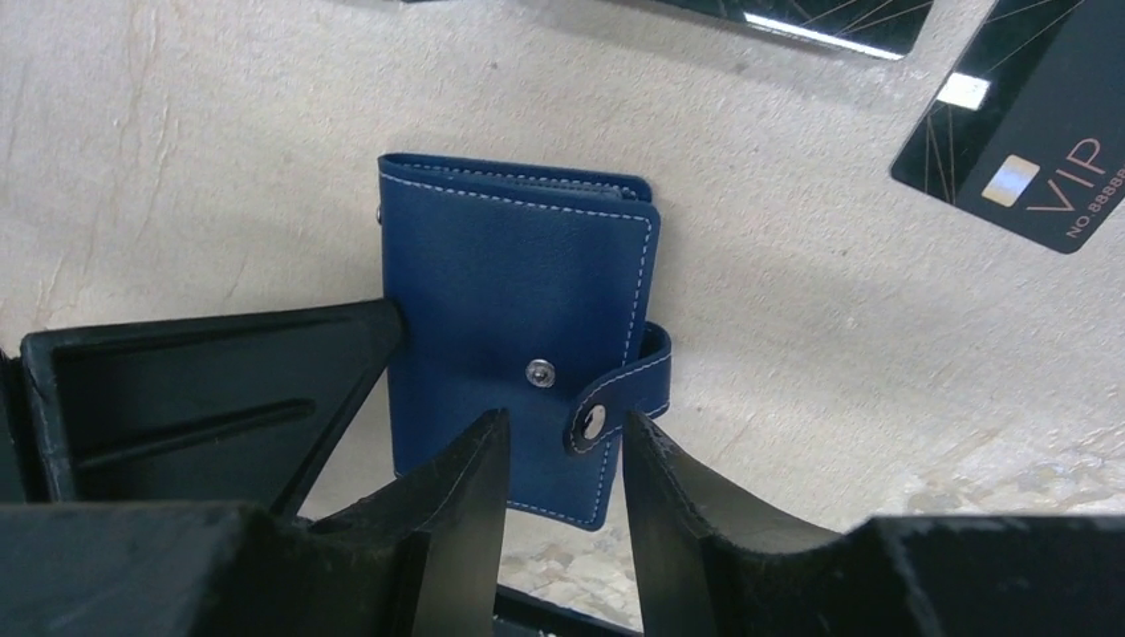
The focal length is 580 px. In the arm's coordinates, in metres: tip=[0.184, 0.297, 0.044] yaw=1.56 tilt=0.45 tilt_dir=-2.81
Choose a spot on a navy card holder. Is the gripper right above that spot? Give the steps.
Navy card holder: pixel (522, 242)
Going straight down, the gripper lands at: (569, 418)
Offset right in the picture ≈ -0.015 m
Offset up in the picture ≈ 0.044 m
Picture right, in the arm's axes = (cos(yaw), sin(yaw)) = (cos(1.56), sin(1.56)) = (0.011, 1.000)
Picture up, in the arm's axes = (-sin(yaw), cos(yaw)) = (-1.000, 0.011)
Move = offset right * picture right + offset up * picture up = -0.015 * (0.011, 1.000) + 0.044 * (-1.000, 0.011) = (-0.044, -0.015) m
Target = tip + move = (0.184, 0.297) + (-0.044, -0.015) = (0.140, 0.282) m
Length of the move = sqrt((-0.044)^2 + (-0.015)^2) = 0.046 m
Lined up (within 0.02 m)? 0.046 >= 0.02, so no
